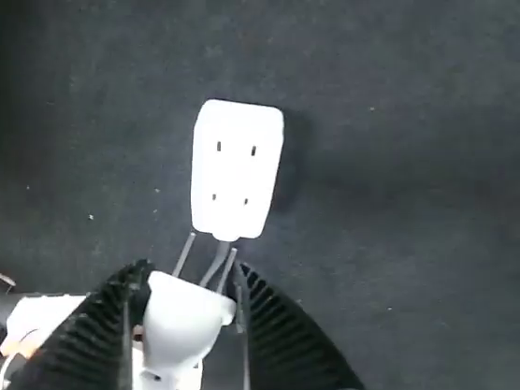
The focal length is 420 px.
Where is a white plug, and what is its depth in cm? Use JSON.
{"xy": [238, 136], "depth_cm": 14.4}
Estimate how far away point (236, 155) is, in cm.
14.8
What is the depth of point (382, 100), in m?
0.146
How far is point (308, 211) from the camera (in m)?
0.182
